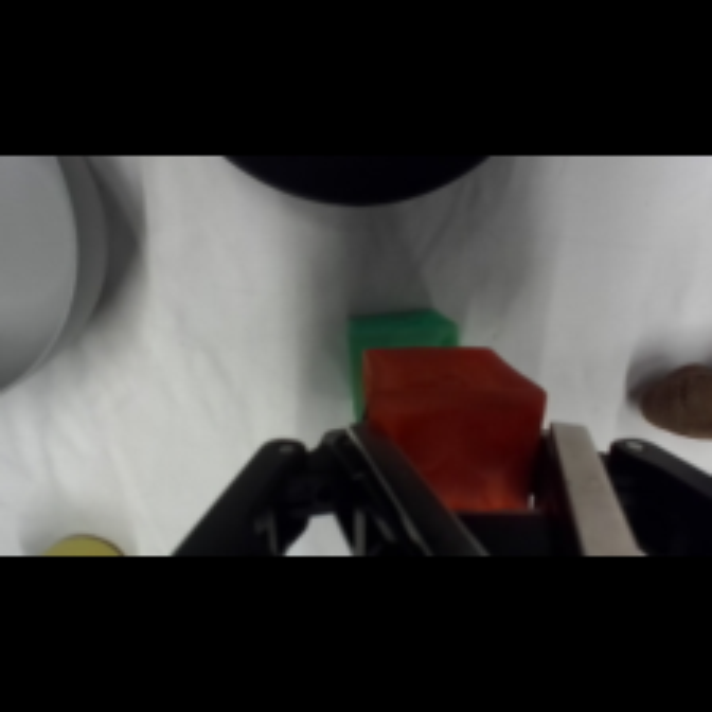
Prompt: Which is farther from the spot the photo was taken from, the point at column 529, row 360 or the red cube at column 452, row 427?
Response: point at column 529, row 360

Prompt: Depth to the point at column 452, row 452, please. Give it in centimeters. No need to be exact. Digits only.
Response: 12

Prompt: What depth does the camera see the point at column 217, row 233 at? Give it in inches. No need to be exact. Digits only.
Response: 9

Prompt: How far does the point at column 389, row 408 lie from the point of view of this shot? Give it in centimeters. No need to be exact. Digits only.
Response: 11

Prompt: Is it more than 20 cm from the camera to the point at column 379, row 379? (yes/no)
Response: no

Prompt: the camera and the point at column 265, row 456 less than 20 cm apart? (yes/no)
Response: yes

